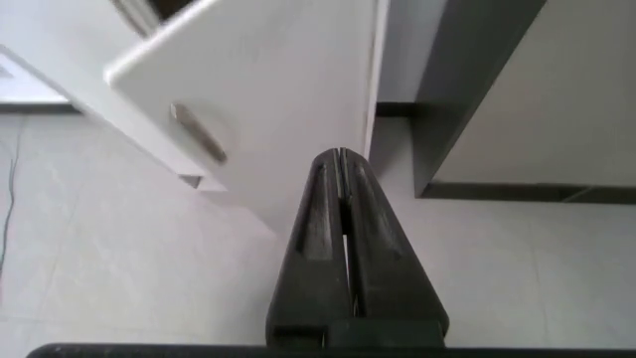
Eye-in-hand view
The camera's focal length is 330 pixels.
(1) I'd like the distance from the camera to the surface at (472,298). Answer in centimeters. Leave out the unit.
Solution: 85.8
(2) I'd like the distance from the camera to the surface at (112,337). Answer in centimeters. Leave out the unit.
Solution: 94.7
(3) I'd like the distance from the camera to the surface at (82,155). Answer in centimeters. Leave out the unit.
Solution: 116.7
